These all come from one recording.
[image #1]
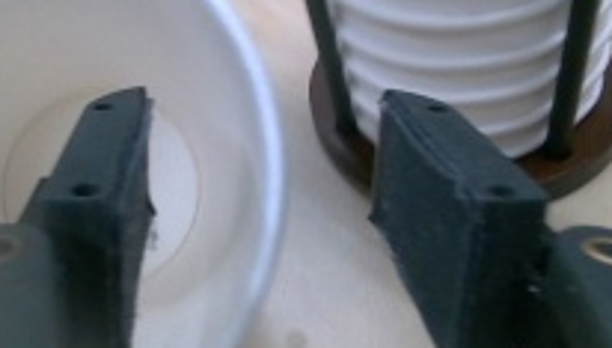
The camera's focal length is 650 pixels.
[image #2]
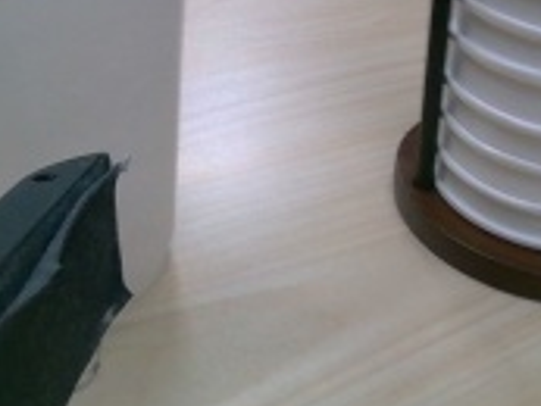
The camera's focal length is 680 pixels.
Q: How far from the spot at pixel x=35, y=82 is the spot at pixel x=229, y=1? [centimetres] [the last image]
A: 26.9
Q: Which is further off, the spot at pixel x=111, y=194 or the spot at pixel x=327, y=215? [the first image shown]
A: spot at pixel x=327, y=215
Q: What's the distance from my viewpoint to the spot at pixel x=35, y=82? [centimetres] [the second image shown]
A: 14.7
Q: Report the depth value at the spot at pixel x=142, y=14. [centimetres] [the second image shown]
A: 15.2
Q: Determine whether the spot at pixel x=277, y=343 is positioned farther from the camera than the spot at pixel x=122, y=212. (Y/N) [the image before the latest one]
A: Y
